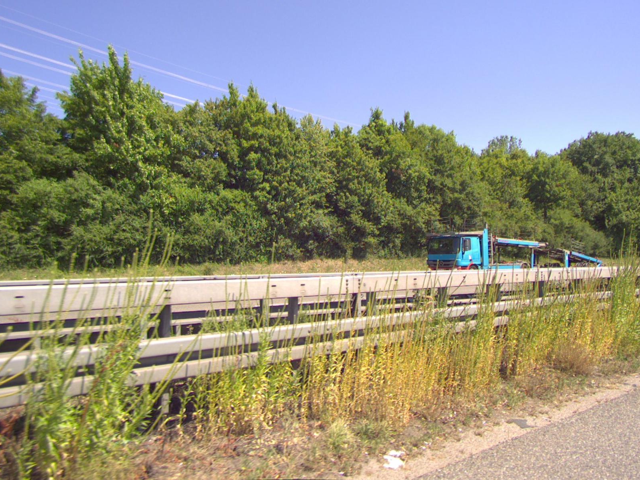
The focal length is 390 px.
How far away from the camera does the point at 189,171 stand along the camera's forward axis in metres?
26.7

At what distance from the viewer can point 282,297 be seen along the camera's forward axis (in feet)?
12.9

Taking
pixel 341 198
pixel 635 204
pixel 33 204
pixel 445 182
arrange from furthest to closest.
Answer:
pixel 635 204, pixel 445 182, pixel 341 198, pixel 33 204

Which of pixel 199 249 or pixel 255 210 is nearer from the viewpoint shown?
pixel 199 249

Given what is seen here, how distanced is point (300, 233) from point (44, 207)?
17.1 metres

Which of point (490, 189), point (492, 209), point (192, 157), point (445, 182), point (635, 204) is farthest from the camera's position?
point (635, 204)

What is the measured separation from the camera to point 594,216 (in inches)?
2617

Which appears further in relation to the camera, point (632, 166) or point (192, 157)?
point (632, 166)

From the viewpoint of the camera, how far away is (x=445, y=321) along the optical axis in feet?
15.7

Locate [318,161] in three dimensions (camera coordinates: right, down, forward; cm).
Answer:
(-21, -671, 3502)

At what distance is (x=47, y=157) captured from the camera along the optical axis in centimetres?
2575

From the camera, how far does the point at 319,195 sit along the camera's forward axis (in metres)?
32.9

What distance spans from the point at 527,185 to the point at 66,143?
5388 cm

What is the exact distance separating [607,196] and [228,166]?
56301mm

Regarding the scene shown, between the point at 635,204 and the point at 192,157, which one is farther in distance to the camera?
the point at 635,204

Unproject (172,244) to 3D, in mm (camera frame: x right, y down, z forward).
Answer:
(-9513, 290, 24906)

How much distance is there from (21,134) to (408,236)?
98.0 ft

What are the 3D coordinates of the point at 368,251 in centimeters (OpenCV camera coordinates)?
(424, 93, 3515)

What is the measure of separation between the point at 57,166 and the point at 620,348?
2752 cm

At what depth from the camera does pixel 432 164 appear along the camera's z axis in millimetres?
40137

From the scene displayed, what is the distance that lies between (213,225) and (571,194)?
163 ft

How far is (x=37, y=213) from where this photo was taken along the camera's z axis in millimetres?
21271

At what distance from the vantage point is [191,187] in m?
25.7
